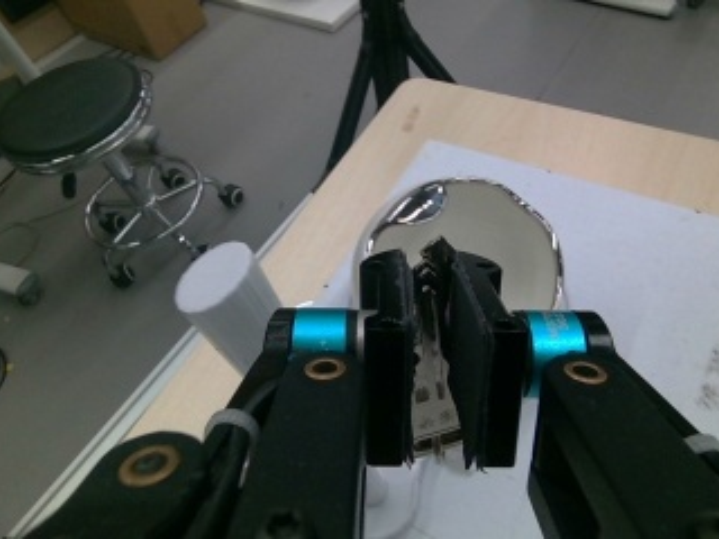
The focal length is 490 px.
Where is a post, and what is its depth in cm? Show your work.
Location: (225, 288)
Endpoints: (203, 332), (264, 275)
Span in pixels = √((264 - 203)² + (332 - 275)²) = 83 px
True span ≈ 1.8 cm
Distance from the camera = focal length × true span / span in pixels = 490 × 1.8 / 83 = 10.6 cm
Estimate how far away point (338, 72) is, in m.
1.726
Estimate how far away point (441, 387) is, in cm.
10.6
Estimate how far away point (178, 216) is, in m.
1.345
